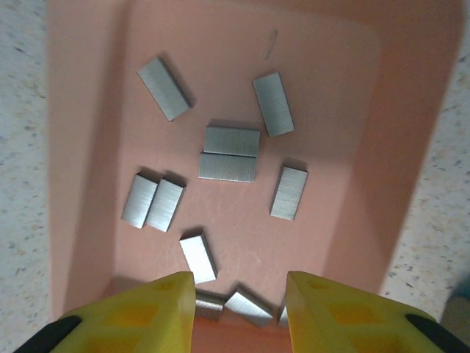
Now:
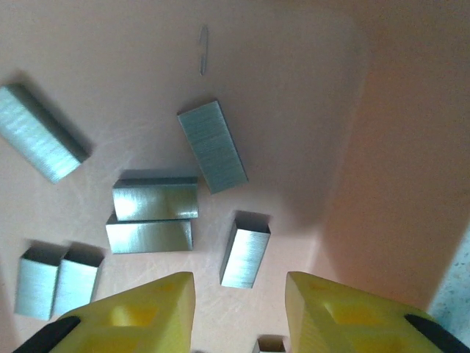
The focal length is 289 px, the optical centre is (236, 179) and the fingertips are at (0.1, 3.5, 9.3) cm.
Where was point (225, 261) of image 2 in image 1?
[274, 195]
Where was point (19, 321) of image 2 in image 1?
[120, 226]
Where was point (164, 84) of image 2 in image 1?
[246, 62]
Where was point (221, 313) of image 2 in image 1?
[268, 241]
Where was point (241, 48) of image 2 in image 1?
[297, 42]
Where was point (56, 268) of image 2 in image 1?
[156, 185]
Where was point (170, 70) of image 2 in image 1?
[250, 54]
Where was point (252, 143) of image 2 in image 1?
[299, 103]
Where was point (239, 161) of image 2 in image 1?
[289, 114]
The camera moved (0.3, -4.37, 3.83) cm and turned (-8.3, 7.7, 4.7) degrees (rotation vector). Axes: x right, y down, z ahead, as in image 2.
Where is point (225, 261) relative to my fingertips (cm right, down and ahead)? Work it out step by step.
Same point in image 1: (274, 195)
Lens distortion: small
Corrected for the turn = (274, 195) rotated by (8.3, -7.7, -4.7) degrees = (234, 152)
Disparity in y = 152 - 261 = -109 px
Pixels from centre = 152 - 179 = -27 px
Depth = (focal length × move down - pixels from centre × move ahead) / disparity = (289 × (-4.37) - (-27) × 3.83) / (-109) = (-1262.93 - (-103.41)) / (-109) = -1159.52 / (-109) = 10.6 cm
Right of the camera = (x - centre x) × depth / focal length = (225 - 236) × 10.6 / 289 = -0.4 cm
Down from the camera = (y - centre y) × depth / focal length = (261 - 179) × 10.6 / 289 = 3.0 cm
Offset = (right, down, depth) - fingertips = (-0.4, 3.0, 10.6) - (0.1, 3.5, 9.3) = (-0.5, -0.5, 1.3) cm
Between the fingers? maybe
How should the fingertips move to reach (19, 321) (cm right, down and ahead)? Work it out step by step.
Same point in image 1: (120, 226)
Lens distortion: small
Corrected for the turn = (120, 226) rotated by (8.3, -7.7, -4.7) degrees = (77, 197)
Disparity in y = 197 - 321 = -124 px
Pixels from centre = 197 - 179 = 18 px
Depth = (focal length × move down - pixels from centre × move ahead) / disparity = (289 × (-4.37) - 18 × 3.83) / (-124) = (-1262.93 - 68.94) / (-124) = -1331.87 / (-124) = 10.7 cm
Right of the camera = (x - centre x) × depth / focal length = (19 - 236) × 10.7 / 289 = -8.0 cm
Down from the camera = (y - centre y) × depth / focal length = (321 - 179) × 10.7 / 289 = 5.3 cm
Offset = (right, down, depth) - fingertips = (-8.0, 5.3, 10.7) - (0.1, 3.5, 9.3) = (-8.1, 1.8, 1.4) cm
Between the fingers? no
